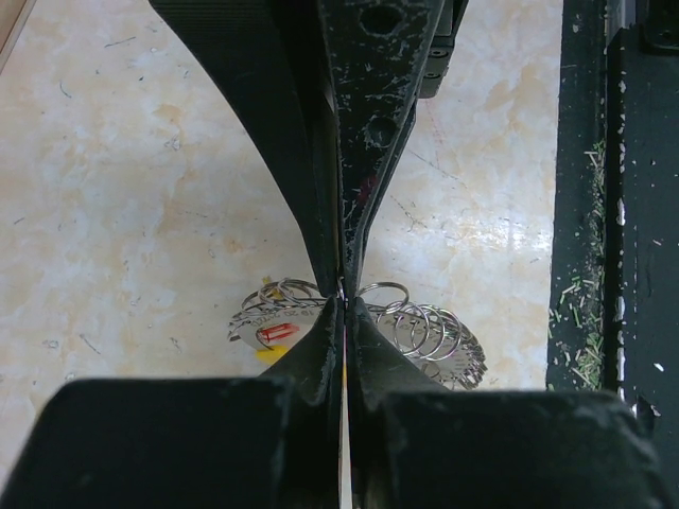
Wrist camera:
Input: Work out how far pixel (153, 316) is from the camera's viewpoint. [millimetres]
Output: Depth: 265 mm.
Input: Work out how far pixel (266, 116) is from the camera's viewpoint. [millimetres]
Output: Depth: 101 mm.
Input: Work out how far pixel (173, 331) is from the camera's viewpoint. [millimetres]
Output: Depth: 262 mm.
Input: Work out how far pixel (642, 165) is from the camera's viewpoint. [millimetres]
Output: Depth: 275 mm.
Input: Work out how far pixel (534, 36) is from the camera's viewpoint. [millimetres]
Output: Depth: 304 mm.
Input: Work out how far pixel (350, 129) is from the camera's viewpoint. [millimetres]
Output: Depth: 101 mm.
